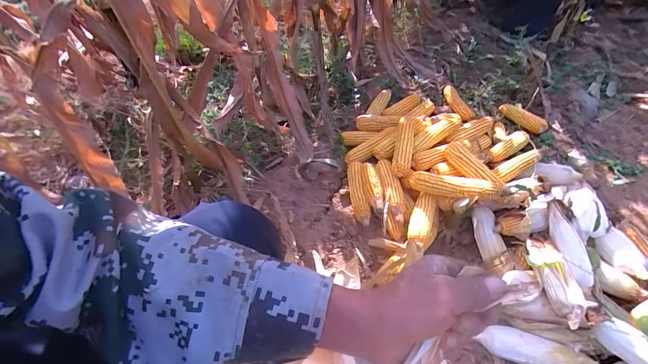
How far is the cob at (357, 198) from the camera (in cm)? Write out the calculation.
Endpoints: (352, 162), (365, 226)
True size ≈ 19.4 cm
Apparent size = sqrt((365 - 352)^2 + (226 - 162)^2) = 65 px
Focal length ≈ 320 px
Distance from the camera = focal length * true size / apparent size = 320 * 19.4 / 65 = 95.5 cm
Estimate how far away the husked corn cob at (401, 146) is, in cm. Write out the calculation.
Endpoints: (408, 116), (399, 177)
True size ≈ 18.6 cm
Apparent size = sqrt((408 - 399)^2 + (177 - 116)^2) = 62 px
Distance from the camera = focal length * true size / apparent size = 320 * 18.6 / 62 = 96.0 cm
